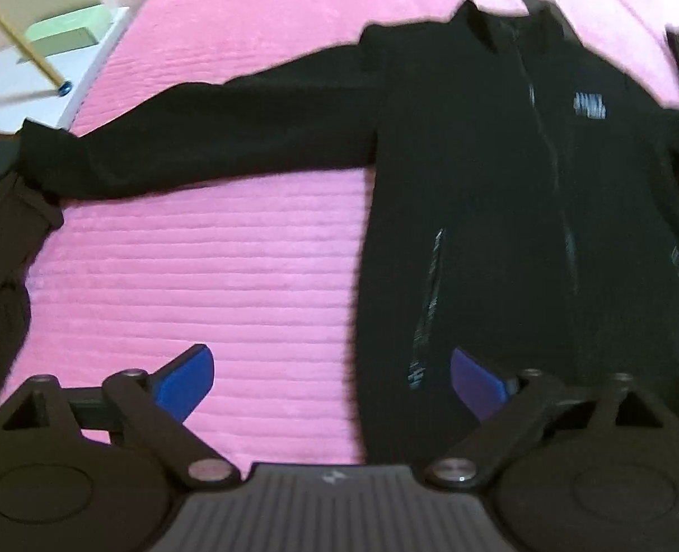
What's the camera depth reading for the green box seen at [67, 27] (centimetres)? Answer: 51.0 centimeters
How far is the surface at [233, 94] from where the picture was taken (centimetres)? Answer: 45.1 centimeters
camera to the surface at [643, 128] distance pls
Use centimetres. Answer: 45.0 centimeters
how much behind the surface at [552, 232] is the surface at [258, 73]
Use centimetres. Answer: 9.4 centimeters
In this picture, how far from the camera is the surface at [22, 64] (centimetres)? Answer: 54.4 centimeters
How far into the scene is the surface at [664, 201], counting from the camera (centimetres)? Answer: 40.7 centimeters
Is the surface at [312, 112] less than 23 centimeters away from where the picture was taken? Reply YES or NO. Answer: NO
Not the pixel distance, the real one: how far is the surface at [233, 94] from the green box seen at [67, 27] (centimetres)? Answer: 41.1 centimeters
